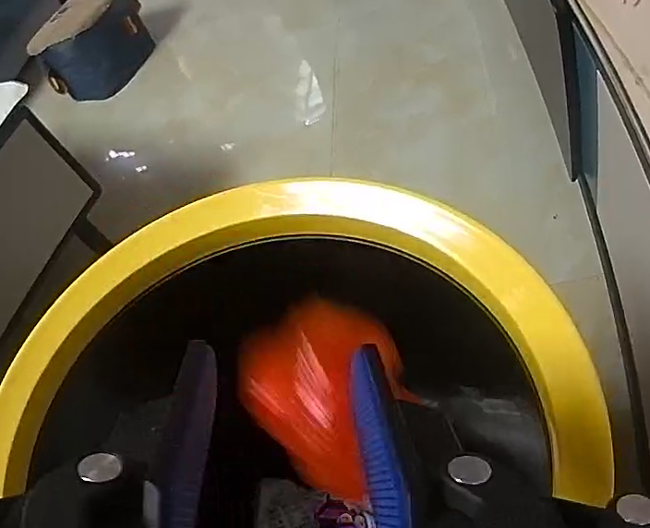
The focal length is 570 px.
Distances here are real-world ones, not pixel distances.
Q: What's the length of the vector from the point at 150,46 to the point at 341,90?
A: 29.3 inches
Q: What's the length of the vector from the point at 603,422 to the point at 415,212?
A: 4.5 inches
Q: What's the length of the vector from the point at 427,4 to the point at 575,367?
A: 47.2 inches
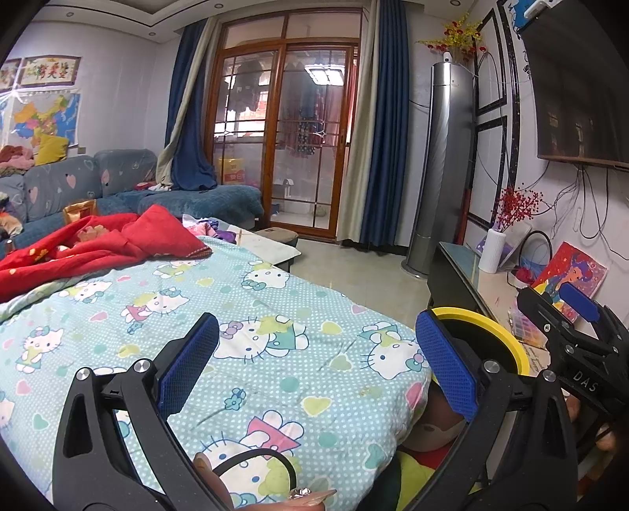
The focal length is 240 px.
Q: What's the length of the vector from the point at 437,271 to the point at 487,115?
A: 52.0 inches
Q: What's the length of the vector from the point at 329,97 to the point at 348,116?
A: 12.6 inches
Q: What's the length of the vector from the point at 327,128 to the point at 431,335?
A: 99.6 inches
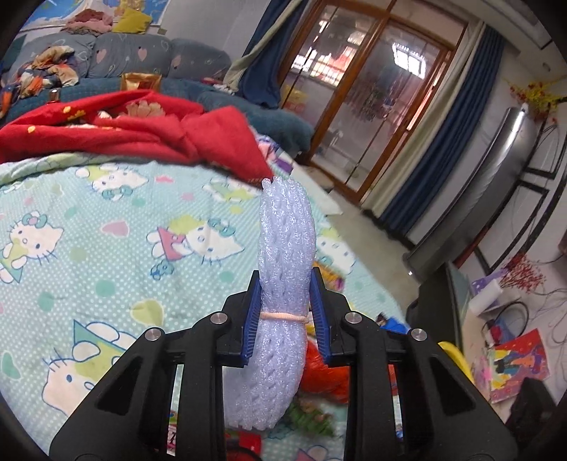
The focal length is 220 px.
Q: What's the length of the vector from the point at 436,211 to the point at 439,199?
A: 4.8 inches
Q: What's the length of the vector from the point at 260,66 to the point at 369,168?
A: 65.3 inches
Q: What's the length of the vector from the point at 211,78 to the point at 399,138?
A: 88.9 inches
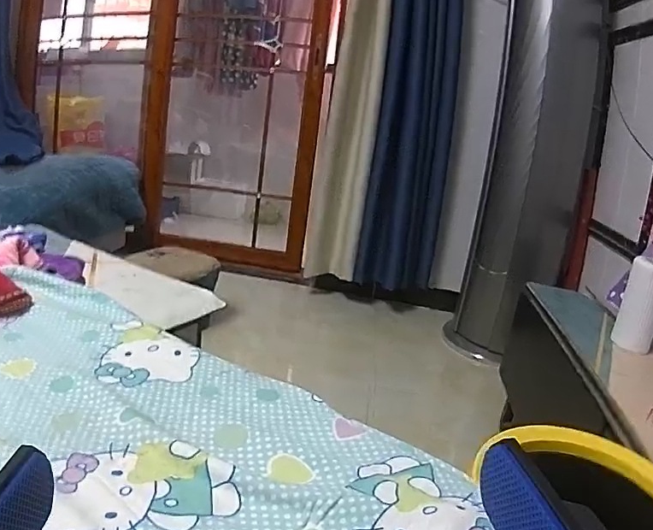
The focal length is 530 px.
Q: What's the length of the vector from the point at 161,94 to the point at 467,309?
A: 67.3 inches
Q: What's the length of the vector from the point at 205,468 to the point at 439,144?
A: 76.5 inches
Q: What's the length of the vector from the point at 329,95 to the point at 247,20?
A: 27.3 inches
